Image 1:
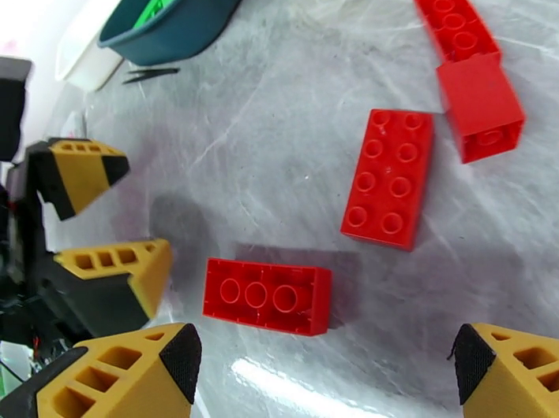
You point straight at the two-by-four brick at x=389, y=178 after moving 27mm right and 18mm up.
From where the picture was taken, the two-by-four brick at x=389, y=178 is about 147mm away.
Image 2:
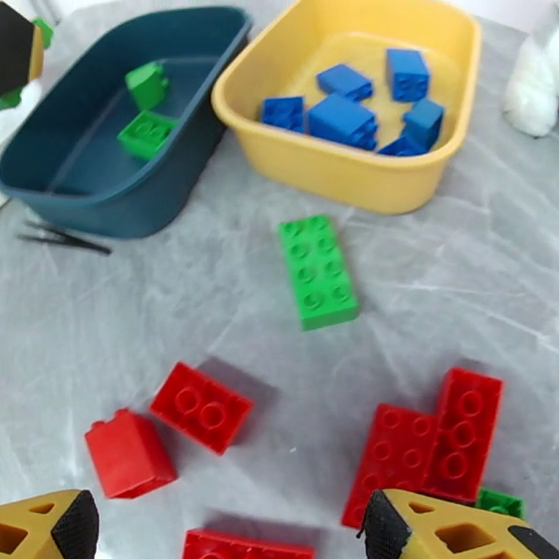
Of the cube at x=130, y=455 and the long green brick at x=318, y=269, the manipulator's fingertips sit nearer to the cube.
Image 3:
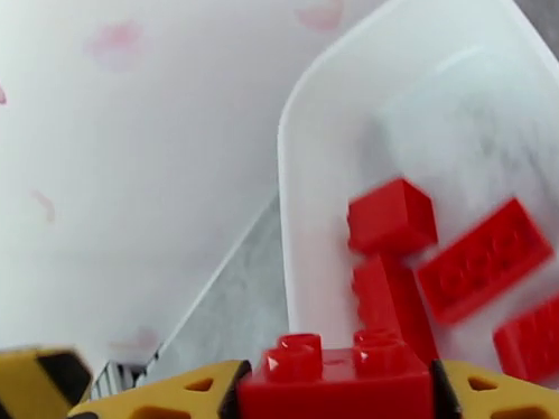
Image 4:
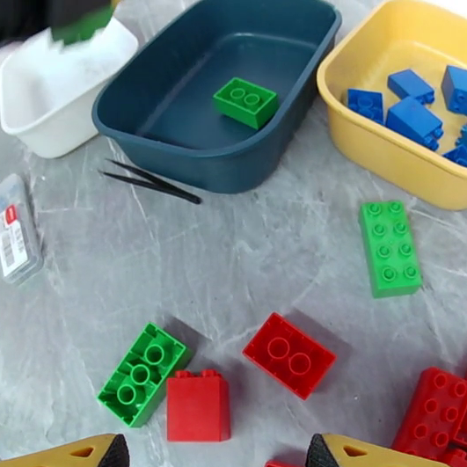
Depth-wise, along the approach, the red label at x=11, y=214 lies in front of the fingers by 248mm.
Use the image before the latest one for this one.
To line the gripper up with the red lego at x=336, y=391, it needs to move 2mm left.
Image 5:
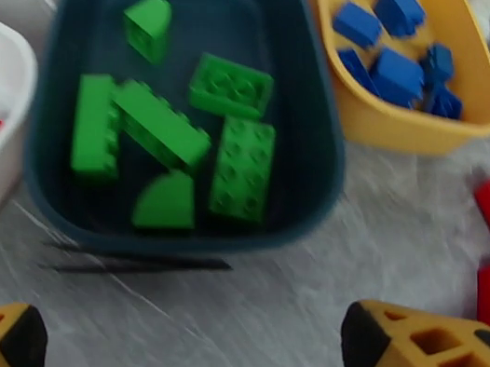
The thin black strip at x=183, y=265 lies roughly 136mm from the fingertips.
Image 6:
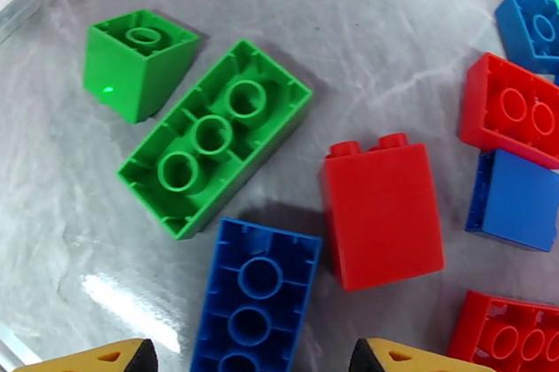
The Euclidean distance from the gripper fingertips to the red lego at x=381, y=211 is 53mm.
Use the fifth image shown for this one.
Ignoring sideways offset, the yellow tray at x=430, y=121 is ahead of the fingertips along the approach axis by 130mm.
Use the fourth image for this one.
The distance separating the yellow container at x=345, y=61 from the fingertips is 296mm.
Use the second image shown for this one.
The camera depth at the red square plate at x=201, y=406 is 214mm.
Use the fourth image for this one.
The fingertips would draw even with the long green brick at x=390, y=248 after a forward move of 146mm.
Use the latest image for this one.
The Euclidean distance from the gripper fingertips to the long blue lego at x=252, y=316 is 25mm.
